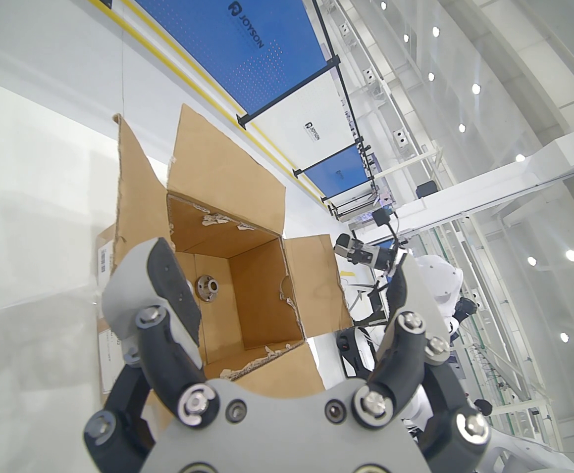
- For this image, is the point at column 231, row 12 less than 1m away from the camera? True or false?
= False
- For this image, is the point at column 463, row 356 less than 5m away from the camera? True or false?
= False
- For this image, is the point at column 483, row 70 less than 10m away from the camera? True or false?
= True
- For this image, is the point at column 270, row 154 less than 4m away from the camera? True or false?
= True
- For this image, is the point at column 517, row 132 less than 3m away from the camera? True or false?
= False
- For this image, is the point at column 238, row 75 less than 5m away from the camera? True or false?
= True
